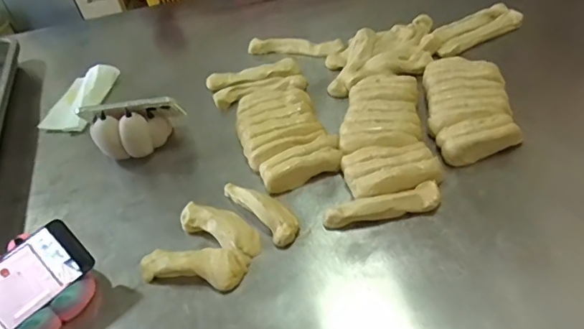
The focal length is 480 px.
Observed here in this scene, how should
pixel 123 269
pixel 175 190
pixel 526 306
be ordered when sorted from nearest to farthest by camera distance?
pixel 526 306, pixel 123 269, pixel 175 190

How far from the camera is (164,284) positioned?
59.3cm

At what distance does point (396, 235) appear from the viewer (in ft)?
2.009

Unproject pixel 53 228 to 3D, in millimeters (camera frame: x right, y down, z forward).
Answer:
(-321, 86, 646)

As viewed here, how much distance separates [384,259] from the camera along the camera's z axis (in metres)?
0.585

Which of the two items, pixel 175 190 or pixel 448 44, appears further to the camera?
pixel 448 44

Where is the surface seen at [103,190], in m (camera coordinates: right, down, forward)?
(-0.298, 0.042, 0.761)

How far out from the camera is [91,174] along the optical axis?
78.5 cm

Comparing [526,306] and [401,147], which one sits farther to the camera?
[401,147]

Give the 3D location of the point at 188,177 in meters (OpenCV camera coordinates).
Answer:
(-0.164, 0.021, 0.762)

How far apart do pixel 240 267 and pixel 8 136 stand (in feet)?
1.768

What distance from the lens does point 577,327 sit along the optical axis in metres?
0.496

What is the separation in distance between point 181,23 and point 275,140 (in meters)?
0.622

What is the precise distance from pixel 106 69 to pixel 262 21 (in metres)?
0.409

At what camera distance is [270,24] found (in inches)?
46.40

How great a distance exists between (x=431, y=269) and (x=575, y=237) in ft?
0.567

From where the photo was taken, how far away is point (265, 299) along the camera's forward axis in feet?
1.864

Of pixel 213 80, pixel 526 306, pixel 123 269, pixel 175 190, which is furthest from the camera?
pixel 213 80

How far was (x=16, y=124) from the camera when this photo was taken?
87.2 cm

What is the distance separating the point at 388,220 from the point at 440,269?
92 millimetres

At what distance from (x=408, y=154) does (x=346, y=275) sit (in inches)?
7.89

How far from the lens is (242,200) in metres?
0.659

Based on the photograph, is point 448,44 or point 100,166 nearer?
point 100,166
